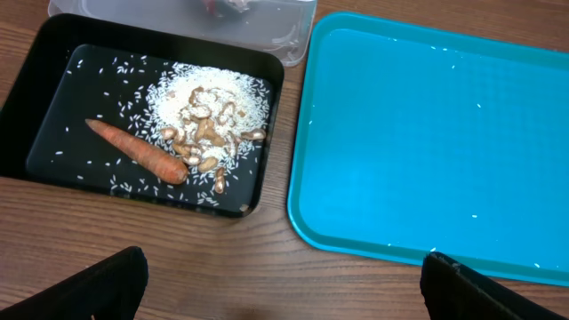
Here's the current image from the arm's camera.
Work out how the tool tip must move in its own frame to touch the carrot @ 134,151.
The gripper should go 15.7 cm left, 5.2 cm down and 20.3 cm forward.

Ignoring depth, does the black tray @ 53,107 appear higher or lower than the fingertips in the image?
In the image, the black tray @ 53,107 appears higher than the fingertips.

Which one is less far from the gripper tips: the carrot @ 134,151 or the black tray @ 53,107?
Closest is the carrot.

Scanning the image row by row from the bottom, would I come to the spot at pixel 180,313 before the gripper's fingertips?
Yes.

